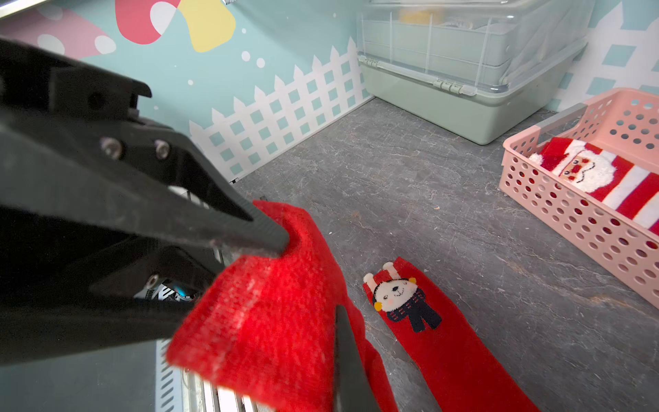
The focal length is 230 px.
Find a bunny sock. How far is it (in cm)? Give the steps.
Location: (445, 349)
Edge pixels: (419, 369), (471, 328)
Size in pixels = sqrt((471 - 419)^2 + (369 - 328)^2) = 66 px
Real size ≈ 7.8 cm
Depth = focal length * real size / size in pixels = 230 * 7.8 / 66 = 27.2 cm
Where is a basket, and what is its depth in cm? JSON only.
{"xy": [570, 228], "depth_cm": 30.2}
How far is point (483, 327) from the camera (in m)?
0.28
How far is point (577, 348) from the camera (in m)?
0.25
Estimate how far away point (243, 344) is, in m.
0.07
